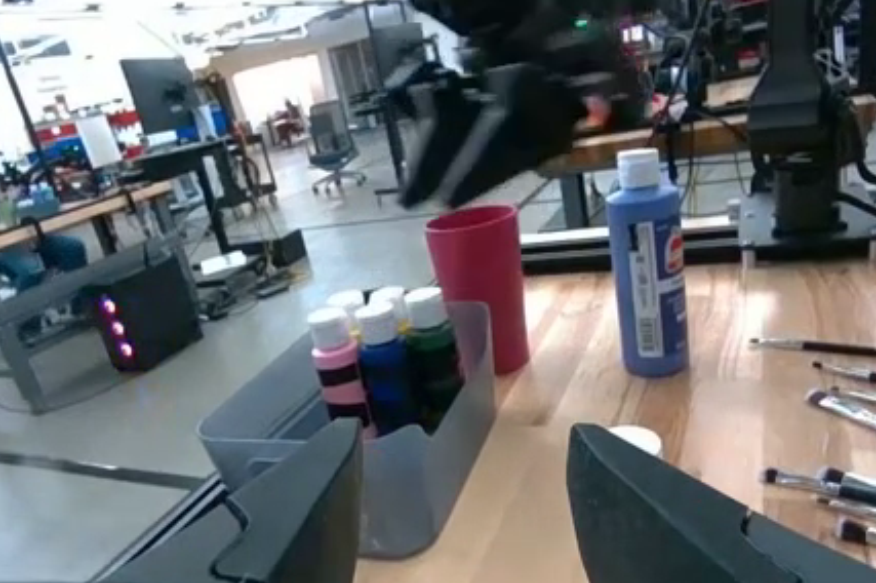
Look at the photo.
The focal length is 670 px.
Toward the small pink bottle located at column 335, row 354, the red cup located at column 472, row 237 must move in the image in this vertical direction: down.
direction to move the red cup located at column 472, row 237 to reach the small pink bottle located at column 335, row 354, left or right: left
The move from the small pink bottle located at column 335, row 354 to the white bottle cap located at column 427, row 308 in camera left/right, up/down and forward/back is 6.2 centimetres right, 2.9 centimetres up and 3.5 centimetres back.
